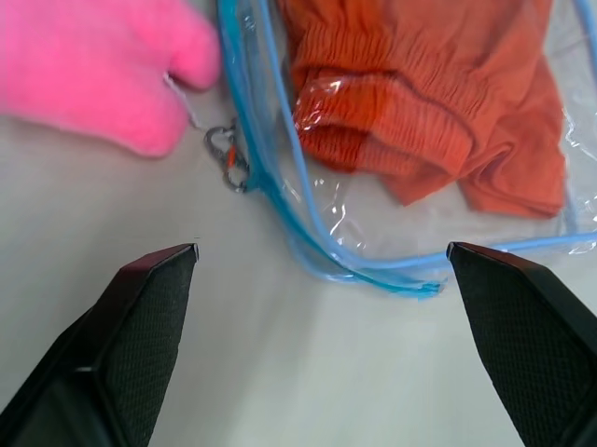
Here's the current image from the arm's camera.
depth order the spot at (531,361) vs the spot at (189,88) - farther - The spot at (189,88)
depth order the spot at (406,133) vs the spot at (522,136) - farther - The spot at (522,136)
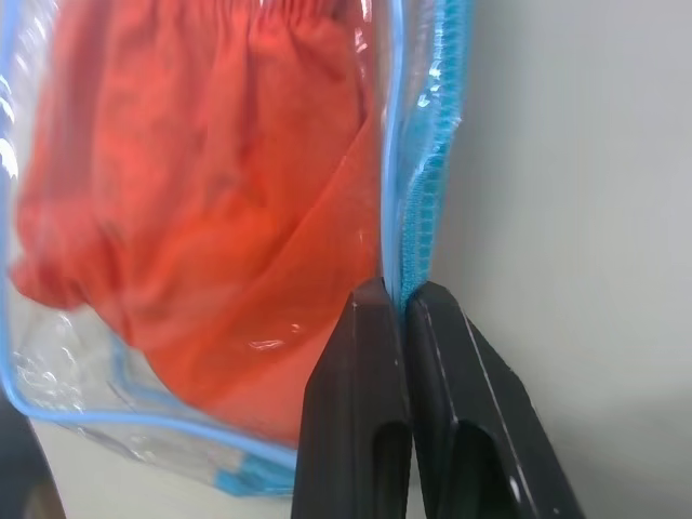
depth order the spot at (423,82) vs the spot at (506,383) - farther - The spot at (423,82)
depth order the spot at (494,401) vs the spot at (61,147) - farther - The spot at (61,147)
